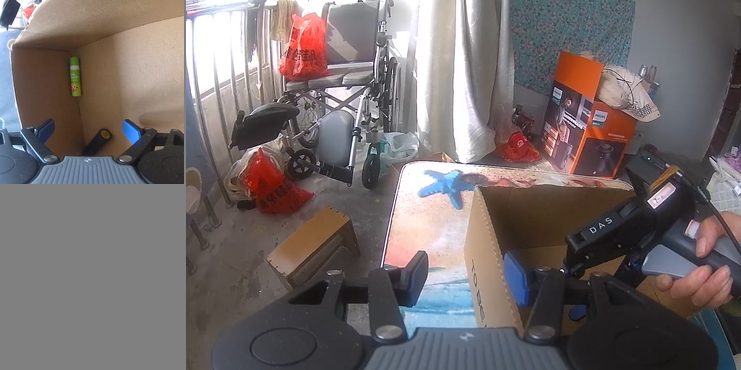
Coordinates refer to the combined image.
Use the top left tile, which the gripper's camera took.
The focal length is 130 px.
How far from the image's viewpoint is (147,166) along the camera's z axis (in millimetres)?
49

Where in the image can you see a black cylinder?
(98, 143)

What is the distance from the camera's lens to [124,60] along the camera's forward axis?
194 mm

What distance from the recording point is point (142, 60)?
17.6 cm

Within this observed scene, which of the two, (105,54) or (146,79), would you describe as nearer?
(146,79)

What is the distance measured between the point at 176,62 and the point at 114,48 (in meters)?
0.102

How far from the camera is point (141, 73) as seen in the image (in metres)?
0.180

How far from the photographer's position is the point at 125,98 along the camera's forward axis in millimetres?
205

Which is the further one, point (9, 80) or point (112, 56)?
point (9, 80)

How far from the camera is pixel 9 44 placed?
1.035m

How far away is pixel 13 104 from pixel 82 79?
111.7cm

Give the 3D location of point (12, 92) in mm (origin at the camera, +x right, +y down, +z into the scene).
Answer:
(-771, 2, 1070)

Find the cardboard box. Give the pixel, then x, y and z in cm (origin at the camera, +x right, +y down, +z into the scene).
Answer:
(146, 58), at (7.9, -4.8, 17.2)

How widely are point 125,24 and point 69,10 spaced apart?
86mm

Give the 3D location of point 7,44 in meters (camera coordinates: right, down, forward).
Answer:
(-0.845, -0.481, 1.017)

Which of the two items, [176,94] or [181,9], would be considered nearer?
[181,9]

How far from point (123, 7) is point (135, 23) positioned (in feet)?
0.154

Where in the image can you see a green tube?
(75,76)

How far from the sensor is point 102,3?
0.110 metres

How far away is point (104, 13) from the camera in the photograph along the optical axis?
0.429 ft
